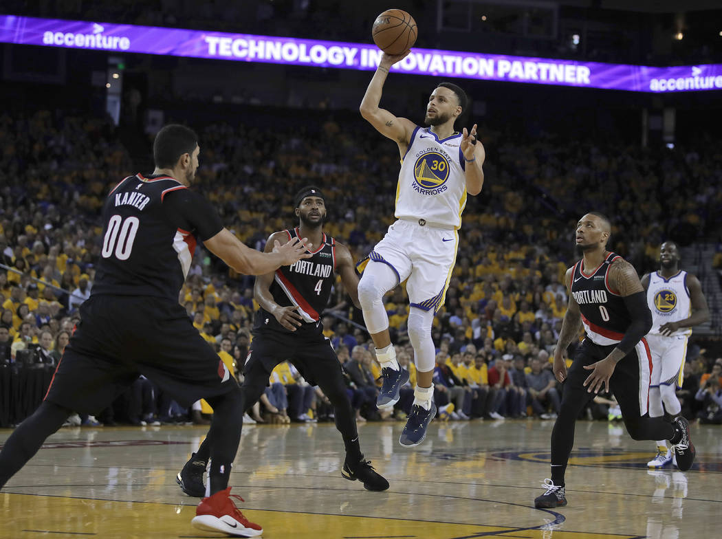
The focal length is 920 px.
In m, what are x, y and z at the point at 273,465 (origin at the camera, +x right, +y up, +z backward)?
(-0.84, -1.88, -8.80)

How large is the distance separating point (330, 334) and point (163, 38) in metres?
13.1

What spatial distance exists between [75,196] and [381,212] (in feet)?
27.8

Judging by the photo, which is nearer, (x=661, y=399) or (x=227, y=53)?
(x=661, y=399)

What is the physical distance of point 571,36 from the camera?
1268 inches

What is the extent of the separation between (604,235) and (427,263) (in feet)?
5.00

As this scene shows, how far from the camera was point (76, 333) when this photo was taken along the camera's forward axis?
16.5 ft

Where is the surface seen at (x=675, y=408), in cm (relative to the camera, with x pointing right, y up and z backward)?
(360, -158, -1047)

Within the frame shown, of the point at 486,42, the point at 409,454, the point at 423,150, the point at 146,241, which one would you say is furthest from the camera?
the point at 486,42

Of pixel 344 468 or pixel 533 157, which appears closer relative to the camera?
pixel 344 468

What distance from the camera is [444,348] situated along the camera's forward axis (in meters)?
17.4

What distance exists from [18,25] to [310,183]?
9.12m

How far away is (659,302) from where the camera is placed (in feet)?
36.0

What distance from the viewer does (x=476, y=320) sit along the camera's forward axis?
20547 millimetres

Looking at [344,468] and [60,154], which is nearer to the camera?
[344,468]

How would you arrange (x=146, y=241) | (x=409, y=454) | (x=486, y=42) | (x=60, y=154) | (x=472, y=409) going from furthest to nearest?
(x=486, y=42) → (x=60, y=154) → (x=472, y=409) → (x=409, y=454) → (x=146, y=241)

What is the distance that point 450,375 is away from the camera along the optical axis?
17.4 meters

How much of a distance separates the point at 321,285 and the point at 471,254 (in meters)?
17.6

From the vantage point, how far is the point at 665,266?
10617 mm

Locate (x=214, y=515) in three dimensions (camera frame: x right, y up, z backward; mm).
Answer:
(-792, -1337, -4965)

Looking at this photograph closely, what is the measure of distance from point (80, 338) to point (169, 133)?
1268mm

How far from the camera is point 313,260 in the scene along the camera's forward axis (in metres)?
7.57

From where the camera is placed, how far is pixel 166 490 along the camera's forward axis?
6961 mm
